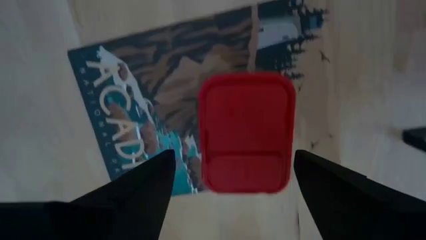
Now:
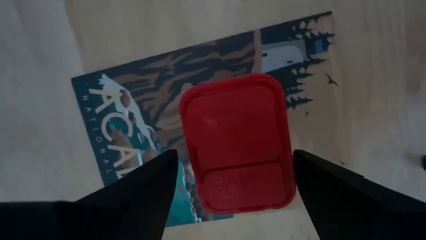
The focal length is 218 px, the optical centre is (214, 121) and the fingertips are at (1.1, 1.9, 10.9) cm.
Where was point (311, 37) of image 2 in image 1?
[306, 13]
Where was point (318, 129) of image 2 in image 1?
[310, 104]
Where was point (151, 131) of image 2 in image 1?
[149, 105]
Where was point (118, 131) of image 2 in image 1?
[116, 105]
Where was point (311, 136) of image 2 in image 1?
[304, 110]
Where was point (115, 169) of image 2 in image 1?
[114, 142]
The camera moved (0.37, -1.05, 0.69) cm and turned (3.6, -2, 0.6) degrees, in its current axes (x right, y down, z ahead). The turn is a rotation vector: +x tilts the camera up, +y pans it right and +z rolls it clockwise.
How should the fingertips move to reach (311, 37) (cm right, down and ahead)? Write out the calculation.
Match in image 1: (306, 13)
Lens distortion: small
Without the rotation = (306, 13) rotated by (-3.6, 2, -0.6) degrees = (311, 27)
Shift in y = 27 − 37 = -10 px
Pixels from centre = 27 − 121 = -94 px
Depth = (focal length × move down − pixels from centre × move ahead) / shift = (218 × (-1.05) − (-94) × 0.69) / (-10) = (-228.9 − (-64.86)) / (-10) = -164.04 / (-10) = 16.4 cm
Right of the camera = (x − centre x) × depth / focal length = (311 − 214) × 16.4 / 218 = 7.3 cm
Down from the camera = (y − centre y) × depth / focal length = (37 − 121) × 16.4 / 218 = -6.3 cm
From the fingertips = (right, down, depth) − fingertips = (7.3, -6.3, 16.4) − (1.1, 1.9, 10.9) = (6.2, -8.2, 5.5) cm
If I closed now, would that point be between the fingertips? no
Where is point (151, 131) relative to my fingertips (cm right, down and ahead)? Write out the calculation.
Match in image 1: (149, 105)
Lens distortion: small
Without the rotation = (149, 105) rotated by (-3.6, 2, -0.6) degrees = (157, 119)
Shift in y = 119 − 131 = -12 px
Pixels from centre = 119 − 121 = -2 px
Depth = (focal length × move down − pixels from centre × move ahead) / shift = (218 × (-1.05) − (-2) × 0.69) / (-12) = (-228.9 − (-1.38)) / (-12) = -227.52 / (-12) = 19.0 cm
Right of the camera = (x − centre x) × depth / focal length = (151 − 214) × 19.0 / 218 = -5.5 cm
Down from the camera = (y − centre y) × depth / focal length = (131 − 121) × 19.0 / 218 = 0.9 cm
From the fingertips = (right, down, depth) − fingertips = (-5.5, 0.9, 19.0) − (1.1, 1.9, 10.9) = (-6.6, -1.0, 8.1) cm
If I closed now, would that point be between the fingertips? no
